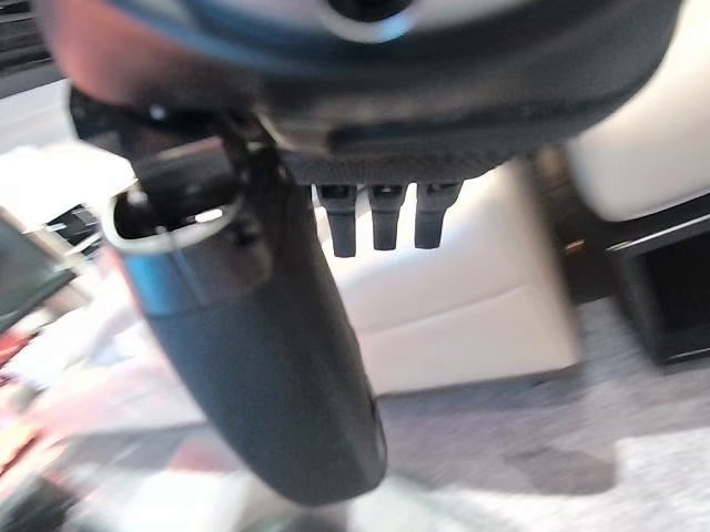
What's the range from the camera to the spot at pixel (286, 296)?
It's 2.5 inches away.

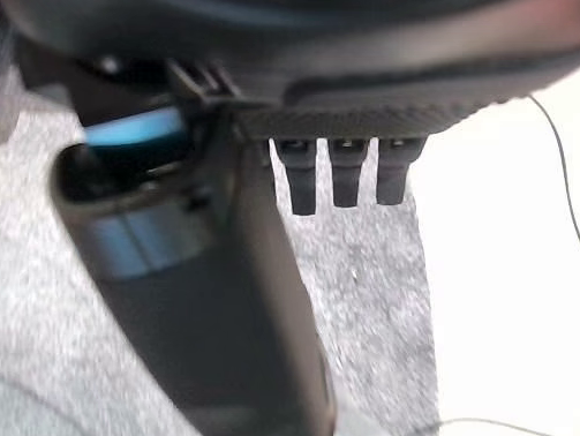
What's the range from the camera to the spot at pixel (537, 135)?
It's 27.1 inches away.

